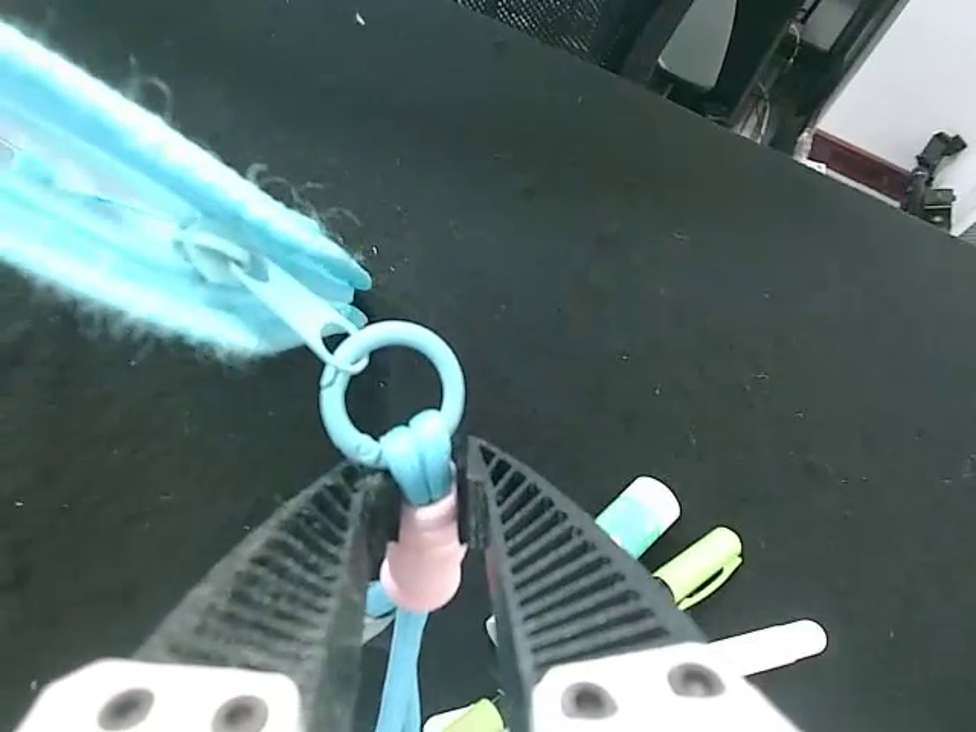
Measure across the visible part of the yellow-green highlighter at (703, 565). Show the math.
True span ≈ 1.8 cm
Opposite edges: (690, 546), (719, 587)
Span in the image = √((719 - 690)² + (587 - 546)²) = 50 px
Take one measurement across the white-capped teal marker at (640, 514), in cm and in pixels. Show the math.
True span ≈ 1.9 cm
Opposite edges: (620, 494), (661, 535)
Span in the image = √((661 - 620)² + (535 - 494)²) = 58 px
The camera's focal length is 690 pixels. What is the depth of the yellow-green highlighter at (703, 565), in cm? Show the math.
Depth = focal length · true span / span in the image = 690 · 1.8 / 50 = 24.8 cm
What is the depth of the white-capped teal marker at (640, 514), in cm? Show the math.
Depth = focal length · true span / span in the image = 690 · 1.9 / 58 = 22.6 cm
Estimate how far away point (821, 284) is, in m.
0.318
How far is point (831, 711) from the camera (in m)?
0.229
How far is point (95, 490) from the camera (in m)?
0.226
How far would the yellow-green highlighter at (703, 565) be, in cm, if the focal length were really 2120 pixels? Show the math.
Depth = focal length · true span / span in the image = 2120 · 1.8 / 50 = 76.3 cm
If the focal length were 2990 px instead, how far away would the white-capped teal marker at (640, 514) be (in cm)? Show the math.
Depth = focal length · true span / span in the image = 2990 · 1.9 / 58 = 97.9 cm
